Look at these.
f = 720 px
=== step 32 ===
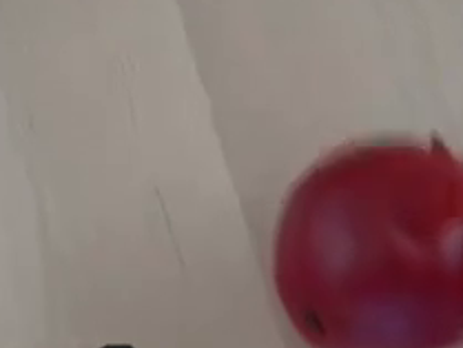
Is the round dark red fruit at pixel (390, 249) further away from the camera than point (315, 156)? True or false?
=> False
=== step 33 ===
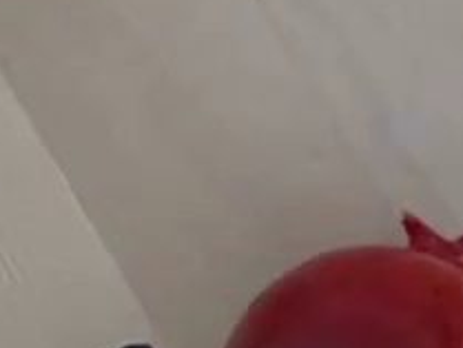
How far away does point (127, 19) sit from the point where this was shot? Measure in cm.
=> 13.8 cm
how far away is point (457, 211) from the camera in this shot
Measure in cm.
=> 12.6 cm
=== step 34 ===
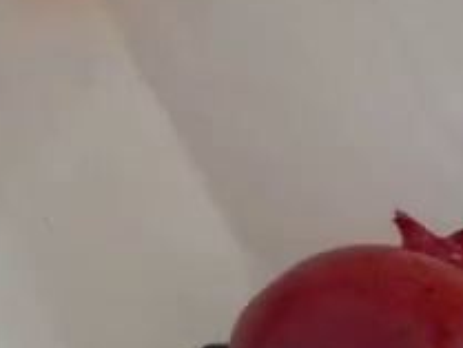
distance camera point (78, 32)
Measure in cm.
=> 18.2 cm
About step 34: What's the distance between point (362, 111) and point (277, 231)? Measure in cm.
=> 3.4 cm
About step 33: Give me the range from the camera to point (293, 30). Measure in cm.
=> 13.3 cm
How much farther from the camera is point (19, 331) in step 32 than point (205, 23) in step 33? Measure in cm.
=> 4.4 cm
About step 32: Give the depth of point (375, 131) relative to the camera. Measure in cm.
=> 17.7 cm
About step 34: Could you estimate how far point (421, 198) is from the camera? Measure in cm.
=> 16.1 cm
